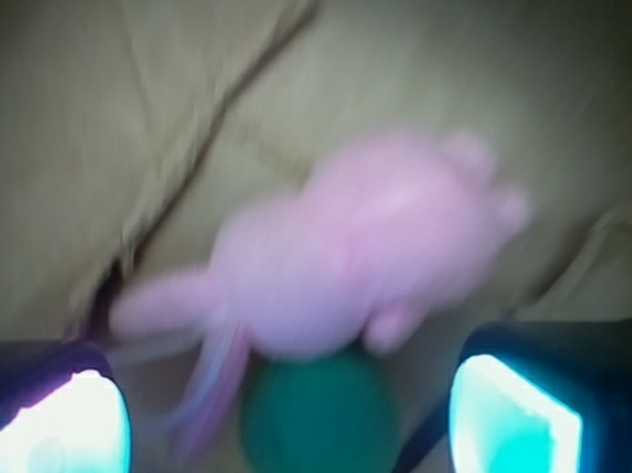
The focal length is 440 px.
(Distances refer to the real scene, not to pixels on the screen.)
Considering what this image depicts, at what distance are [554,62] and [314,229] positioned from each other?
8.4 centimetres

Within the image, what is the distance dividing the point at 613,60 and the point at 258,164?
0.327 feet

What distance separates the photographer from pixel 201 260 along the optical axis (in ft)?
0.403

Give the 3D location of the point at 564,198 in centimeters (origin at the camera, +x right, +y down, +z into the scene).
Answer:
(6.7, -1.0, 12.4)

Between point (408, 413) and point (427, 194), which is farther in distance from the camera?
point (408, 413)

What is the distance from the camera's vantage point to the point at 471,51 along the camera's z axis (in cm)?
11.9

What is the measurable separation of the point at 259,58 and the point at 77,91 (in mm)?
53

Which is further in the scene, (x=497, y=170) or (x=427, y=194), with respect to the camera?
(x=497, y=170)

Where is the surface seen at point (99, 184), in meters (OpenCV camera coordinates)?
(-0.061, -0.015, 0.118)

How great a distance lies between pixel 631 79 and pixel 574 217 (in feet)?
0.131

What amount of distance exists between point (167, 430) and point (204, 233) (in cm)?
5.9

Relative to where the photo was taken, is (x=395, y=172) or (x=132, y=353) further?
(x=132, y=353)

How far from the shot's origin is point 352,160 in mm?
96

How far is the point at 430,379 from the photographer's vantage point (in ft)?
0.423

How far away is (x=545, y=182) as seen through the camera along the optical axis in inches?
4.85

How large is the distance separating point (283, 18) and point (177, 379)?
0.105 m

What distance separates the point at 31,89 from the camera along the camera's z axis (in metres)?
0.116

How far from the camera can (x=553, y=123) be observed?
122mm

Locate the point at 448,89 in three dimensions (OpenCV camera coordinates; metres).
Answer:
(0.036, -0.040, 0.120)

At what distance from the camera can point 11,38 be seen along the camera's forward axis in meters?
0.114

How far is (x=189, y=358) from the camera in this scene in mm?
124
